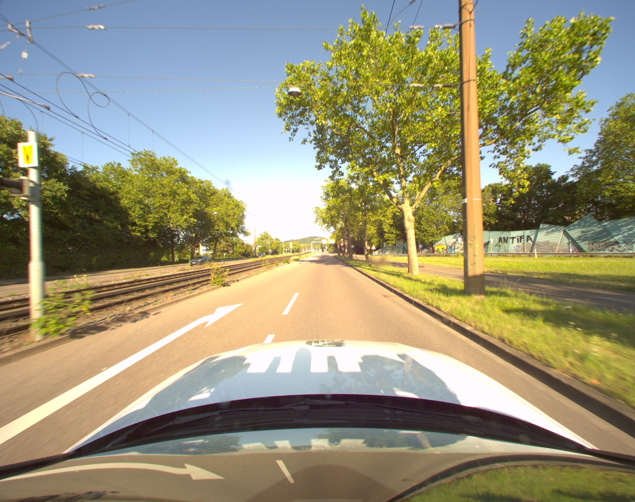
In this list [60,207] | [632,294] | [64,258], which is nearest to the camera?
[632,294]

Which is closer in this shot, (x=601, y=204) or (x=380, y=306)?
(x=380, y=306)

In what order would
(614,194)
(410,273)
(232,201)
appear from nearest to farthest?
(410,273) → (614,194) → (232,201)

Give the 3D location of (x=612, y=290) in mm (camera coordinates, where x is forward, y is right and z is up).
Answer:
(7821, 9563, -1336)

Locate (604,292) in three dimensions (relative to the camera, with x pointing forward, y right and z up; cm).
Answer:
(759, 903, -135)

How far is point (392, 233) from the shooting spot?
5928 cm

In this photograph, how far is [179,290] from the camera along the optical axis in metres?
10.3

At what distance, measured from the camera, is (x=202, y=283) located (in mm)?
12286

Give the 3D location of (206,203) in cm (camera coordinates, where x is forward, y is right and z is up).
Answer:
(5266, -2549, 1010)

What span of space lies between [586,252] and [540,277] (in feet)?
102

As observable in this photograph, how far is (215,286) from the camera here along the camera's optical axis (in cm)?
991

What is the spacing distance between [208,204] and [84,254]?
91.6 feet

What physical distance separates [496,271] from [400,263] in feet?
36.4

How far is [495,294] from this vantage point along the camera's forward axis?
6563mm

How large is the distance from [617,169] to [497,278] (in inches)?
1196

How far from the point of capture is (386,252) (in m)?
64.4

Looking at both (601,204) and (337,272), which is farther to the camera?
(601,204)

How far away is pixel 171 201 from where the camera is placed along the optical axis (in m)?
36.4

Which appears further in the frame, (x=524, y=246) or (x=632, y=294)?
(x=524, y=246)

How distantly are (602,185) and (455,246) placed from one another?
68.3 feet

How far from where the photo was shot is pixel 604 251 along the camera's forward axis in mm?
29057

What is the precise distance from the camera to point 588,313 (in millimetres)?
4884

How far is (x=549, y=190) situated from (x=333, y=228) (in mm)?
37940
